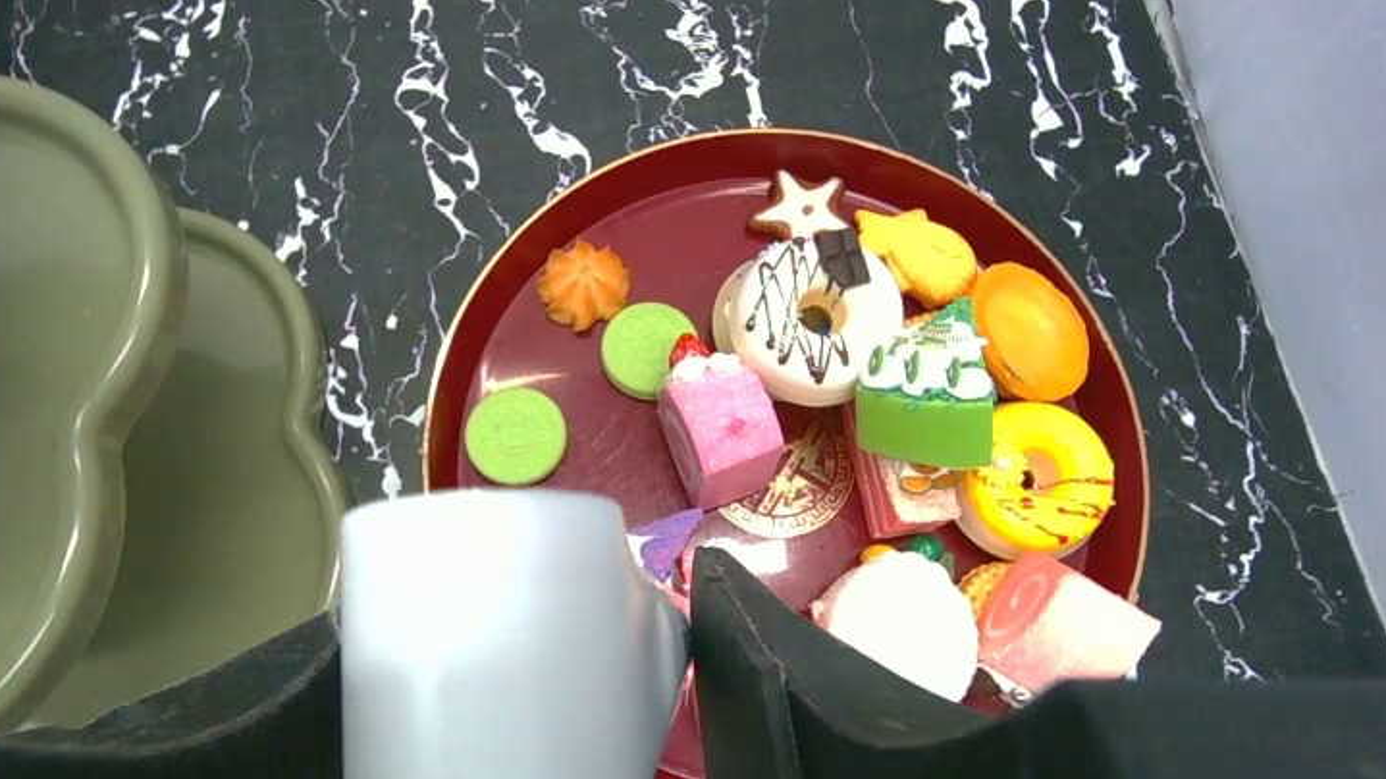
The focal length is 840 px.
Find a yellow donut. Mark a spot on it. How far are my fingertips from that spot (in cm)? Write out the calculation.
Where the fingertips would meet: at (564, 566), depth: about 14.9 cm
Yellow donut: at (1036, 498), depth: about 33.5 cm
Ahead = object depth - fingertip depth = 33.5 - 14.9 = 18.6 cm
Right of the fingertips: about 18.0 cm
Down from the fingertips: about -0.5 cm
Distance = sqrt(ahead^2 + right^2 + down^2) = sqrt(18.6^2 + 18.0^2 + (-0.5)^2) = 25.9 cm
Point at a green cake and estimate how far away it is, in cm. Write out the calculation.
Pixel: (922, 386)
Edges: (924, 322), (924, 463)
Apparent size = 463 - 322 = 141 px
Actual size: about 5.2 cm
Depth = focal length * actual size / apparent size = 840 * 5.2 / 141 = 31.0 cm
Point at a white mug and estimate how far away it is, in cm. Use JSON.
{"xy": [513, 637], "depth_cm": 9.3}
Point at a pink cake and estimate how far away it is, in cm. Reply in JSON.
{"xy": [718, 419], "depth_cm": 31.3}
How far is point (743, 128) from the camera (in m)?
0.416
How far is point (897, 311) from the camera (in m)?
0.318
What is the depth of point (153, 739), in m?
0.065
